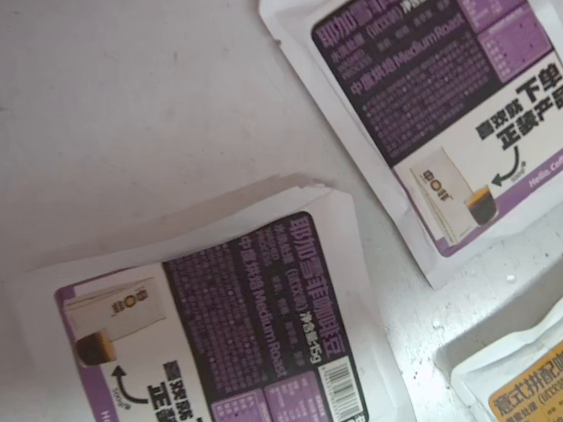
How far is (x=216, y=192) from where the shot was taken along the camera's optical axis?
16.8cm

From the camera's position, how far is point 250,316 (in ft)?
0.510

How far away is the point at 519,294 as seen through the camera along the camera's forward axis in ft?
0.531

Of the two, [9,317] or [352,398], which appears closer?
[352,398]

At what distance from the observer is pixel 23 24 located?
17.0 centimetres

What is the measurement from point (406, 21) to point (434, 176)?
54 mm

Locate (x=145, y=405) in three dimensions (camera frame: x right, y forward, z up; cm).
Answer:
(-4.7, 16.3, -6.7)

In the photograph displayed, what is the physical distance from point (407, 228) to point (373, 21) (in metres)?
0.072

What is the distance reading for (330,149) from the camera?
0.542ft

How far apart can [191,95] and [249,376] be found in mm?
99

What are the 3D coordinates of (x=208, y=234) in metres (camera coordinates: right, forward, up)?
(-0.024, 0.156, -0.008)

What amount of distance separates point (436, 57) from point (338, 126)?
4.4cm

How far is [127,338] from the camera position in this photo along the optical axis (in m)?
0.162

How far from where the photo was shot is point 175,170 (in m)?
0.168

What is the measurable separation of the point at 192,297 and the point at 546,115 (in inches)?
5.80

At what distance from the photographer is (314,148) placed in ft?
0.543

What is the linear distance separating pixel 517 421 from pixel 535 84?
0.124 metres

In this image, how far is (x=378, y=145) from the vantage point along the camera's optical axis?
15.6 cm

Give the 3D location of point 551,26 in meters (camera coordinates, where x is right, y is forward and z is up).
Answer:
(0.104, 0.150, 0.067)

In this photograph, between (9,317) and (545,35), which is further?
(9,317)
